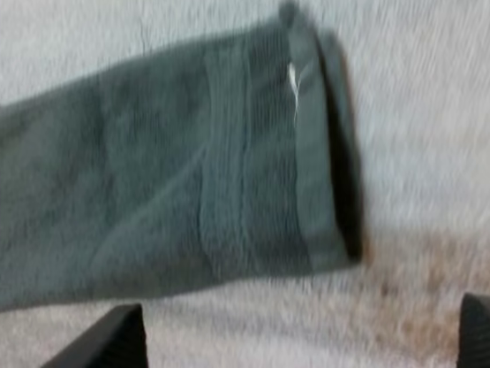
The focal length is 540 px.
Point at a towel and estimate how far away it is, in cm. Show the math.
Pixel: (192, 166)
Edges: (143, 56), (179, 292)
Size in the image = √((179 − 143)² + (292 − 56)²) = 239 px
Physical size ≈ 14.0 cm
Depth = focal length × physical size / size in the image = 540 × 14.0 / 239 = 31.6 cm
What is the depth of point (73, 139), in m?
0.33
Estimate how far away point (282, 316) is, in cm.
27.9
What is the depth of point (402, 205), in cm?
25.4
